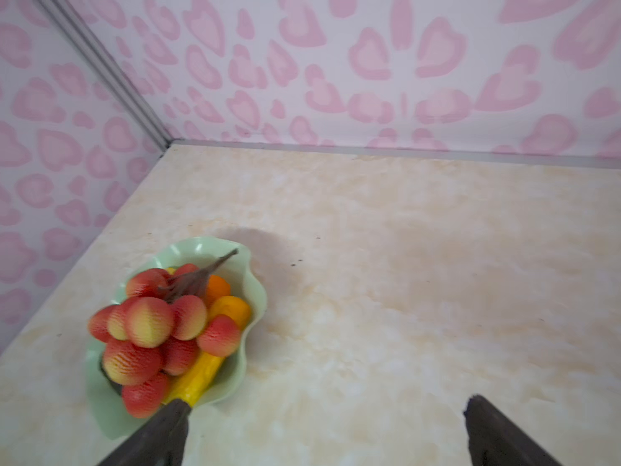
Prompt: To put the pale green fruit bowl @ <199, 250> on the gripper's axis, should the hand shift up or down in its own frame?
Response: down

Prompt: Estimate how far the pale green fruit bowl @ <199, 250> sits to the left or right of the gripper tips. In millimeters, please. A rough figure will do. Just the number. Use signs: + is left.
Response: 165

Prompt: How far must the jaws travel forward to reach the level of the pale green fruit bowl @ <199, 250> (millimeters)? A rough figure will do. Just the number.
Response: 283

